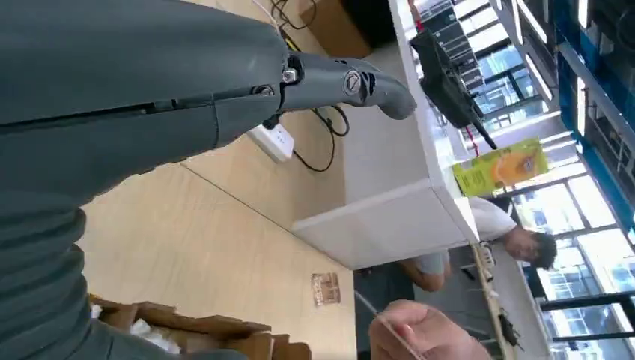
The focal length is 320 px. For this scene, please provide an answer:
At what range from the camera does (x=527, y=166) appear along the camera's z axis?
54.7 centimetres

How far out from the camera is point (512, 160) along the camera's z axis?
1.803 ft
